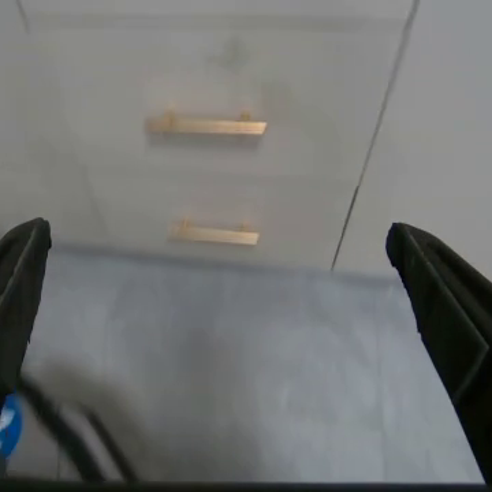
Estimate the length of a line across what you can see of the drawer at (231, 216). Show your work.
Physical size ~ 40.4 cm
Edges: (97, 205), (341, 226)
Apparent size = sqrt((341 - 97)**2 + (226 - 205)**2) = 245 px
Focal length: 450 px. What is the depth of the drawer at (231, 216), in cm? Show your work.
Distance = focal length * physical size / apparent size = 450 * 40.4 / 245 = 74.2 cm
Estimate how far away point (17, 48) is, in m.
0.53
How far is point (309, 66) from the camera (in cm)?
48.8
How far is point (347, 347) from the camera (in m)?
0.80
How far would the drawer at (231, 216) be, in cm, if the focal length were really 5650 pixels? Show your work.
Distance = focal length * physical size / apparent size = 5650 * 40.4 / 245 = 931.7 cm
